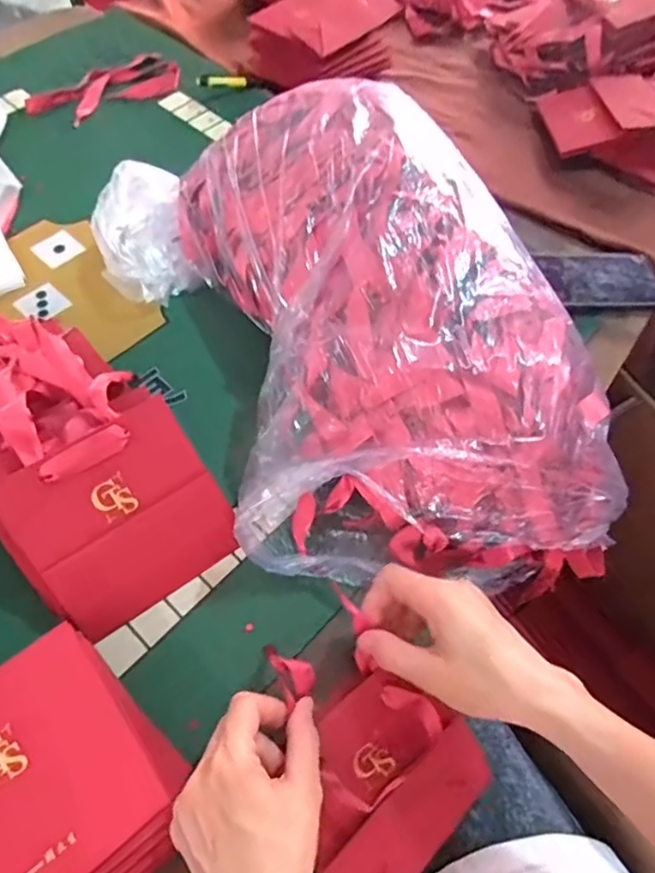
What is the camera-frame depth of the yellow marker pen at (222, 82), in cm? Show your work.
Opposite edges: (196, 80), (248, 83)
Actual size across the view ≈ 7.0 cm
Size in the image = √((248 - 196)² + (83 - 80)²) = 52 px
Focal length ≈ 580 px
Depth = focal length · actual size / size in the image = 580 · 7.0 / 52 = 78.1 cm
